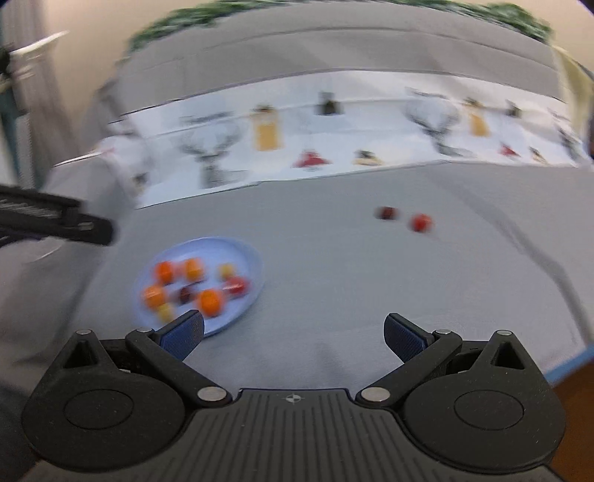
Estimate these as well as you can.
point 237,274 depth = 38.8 cm
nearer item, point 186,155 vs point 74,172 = point 74,172
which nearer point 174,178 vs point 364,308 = point 364,308
